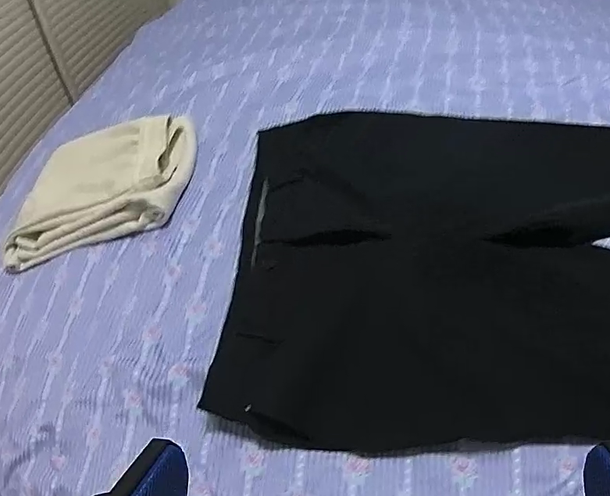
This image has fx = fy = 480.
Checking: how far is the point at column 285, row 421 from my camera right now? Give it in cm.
43.1 cm from the camera.
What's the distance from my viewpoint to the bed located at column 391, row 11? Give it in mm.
About 1077 mm from the camera.
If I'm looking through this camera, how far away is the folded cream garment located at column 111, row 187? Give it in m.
It's about 0.700 m away.
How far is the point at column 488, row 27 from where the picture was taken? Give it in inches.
The point at column 488, row 27 sits about 37.7 in away.
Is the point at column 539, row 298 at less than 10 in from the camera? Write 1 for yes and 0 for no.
0
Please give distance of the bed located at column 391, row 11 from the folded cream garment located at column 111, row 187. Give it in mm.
Roughly 795 mm in a straight line.
